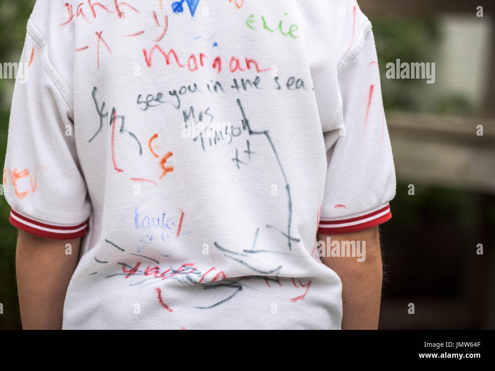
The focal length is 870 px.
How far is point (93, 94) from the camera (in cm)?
86.1
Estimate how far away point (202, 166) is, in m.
0.849
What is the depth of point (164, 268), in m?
0.869
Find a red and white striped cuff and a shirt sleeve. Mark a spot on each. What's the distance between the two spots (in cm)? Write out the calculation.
Red and white striped cuff: at (47, 227), depth ≈ 90.4 cm
Shirt sleeve: at (42, 152), depth ≈ 88.3 cm
Gap in the image plane ≈ 7.8 cm
Depth gap = 90.4 − 88.3 = 2.1 cm
Distance = √(gap in the image plane² + depth gap²) = √(7.8² + 2.1²) = 8.1 cm
